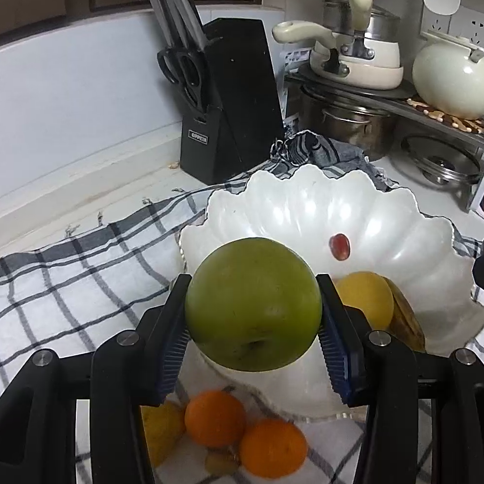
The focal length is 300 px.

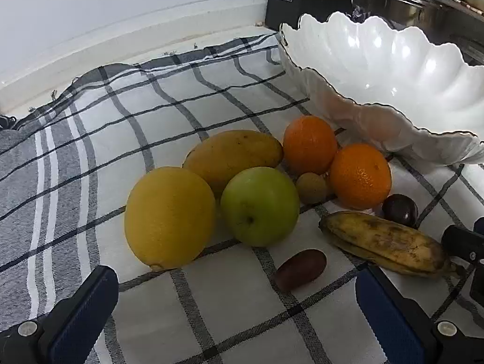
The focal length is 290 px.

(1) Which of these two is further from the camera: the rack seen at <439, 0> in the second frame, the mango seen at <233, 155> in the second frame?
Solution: rack
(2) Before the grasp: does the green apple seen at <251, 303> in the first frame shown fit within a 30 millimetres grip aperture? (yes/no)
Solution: No
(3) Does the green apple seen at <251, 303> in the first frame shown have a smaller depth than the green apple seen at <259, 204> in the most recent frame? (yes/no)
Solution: Yes
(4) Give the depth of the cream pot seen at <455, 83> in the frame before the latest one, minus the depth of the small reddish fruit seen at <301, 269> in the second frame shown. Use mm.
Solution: 202
